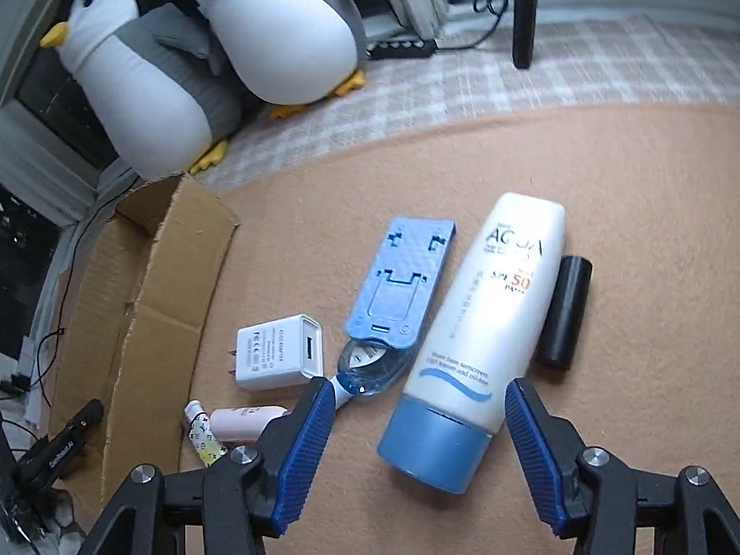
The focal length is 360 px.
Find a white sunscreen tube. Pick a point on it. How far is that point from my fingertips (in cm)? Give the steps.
Where the fingertips would meet: pixel (422, 391), depth: about 12.9 cm
White sunscreen tube: pixel (475, 318), depth: about 15.0 cm
Forward = object depth - fingertip depth = 15.0 - 12.9 = 2.1 cm
Right of the fingertips: about 2.2 cm
Down from the fingertips: about -2.5 cm
Distance = sqrt(forward^2 + right^2 + down^2) = sqrt(2.1^2 + 2.2^2 + (-2.5)^2) = 3.9 cm
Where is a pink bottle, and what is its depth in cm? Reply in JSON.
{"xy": [246, 421], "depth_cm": 17.5}
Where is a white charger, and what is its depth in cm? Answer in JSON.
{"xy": [281, 353], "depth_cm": 18.0}
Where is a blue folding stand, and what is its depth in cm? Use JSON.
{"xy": [399, 282], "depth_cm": 18.2}
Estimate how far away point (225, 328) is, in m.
0.231
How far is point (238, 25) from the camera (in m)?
0.215
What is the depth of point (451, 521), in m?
0.143
